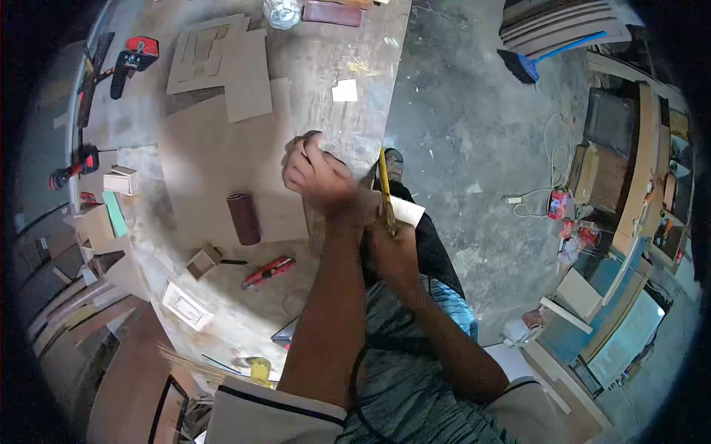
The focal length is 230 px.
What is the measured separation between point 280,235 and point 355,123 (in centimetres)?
26.2

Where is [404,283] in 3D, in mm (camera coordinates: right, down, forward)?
(63, 79, 324)

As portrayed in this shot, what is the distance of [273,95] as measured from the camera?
1.062ft

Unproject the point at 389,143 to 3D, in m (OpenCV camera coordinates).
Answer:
(0.151, -0.456, 1.143)

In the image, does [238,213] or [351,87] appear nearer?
[351,87]

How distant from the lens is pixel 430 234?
2.292ft

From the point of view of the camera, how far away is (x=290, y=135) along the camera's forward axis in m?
0.365

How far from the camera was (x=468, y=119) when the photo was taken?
111.4 cm

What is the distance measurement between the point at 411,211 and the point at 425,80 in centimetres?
98.3

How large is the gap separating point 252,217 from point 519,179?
1.612m

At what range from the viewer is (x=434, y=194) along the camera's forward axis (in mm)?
1292

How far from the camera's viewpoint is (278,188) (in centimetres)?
40.3

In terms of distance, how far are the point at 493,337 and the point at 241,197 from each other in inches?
98.16

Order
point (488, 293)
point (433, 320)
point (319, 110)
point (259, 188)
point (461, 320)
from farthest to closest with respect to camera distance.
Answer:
point (488, 293), point (461, 320), point (259, 188), point (319, 110), point (433, 320)

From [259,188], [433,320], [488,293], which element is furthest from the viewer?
[488,293]

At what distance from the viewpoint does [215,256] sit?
437mm

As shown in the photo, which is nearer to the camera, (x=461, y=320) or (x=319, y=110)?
(x=319, y=110)

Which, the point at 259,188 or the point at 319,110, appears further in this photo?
the point at 259,188

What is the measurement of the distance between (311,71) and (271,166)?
0.621 feet

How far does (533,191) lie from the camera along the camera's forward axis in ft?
4.354

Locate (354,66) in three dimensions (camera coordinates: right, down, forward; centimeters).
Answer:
(-1.1, -28.3, 32.2)

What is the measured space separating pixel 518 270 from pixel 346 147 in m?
1.936

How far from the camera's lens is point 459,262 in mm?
1532
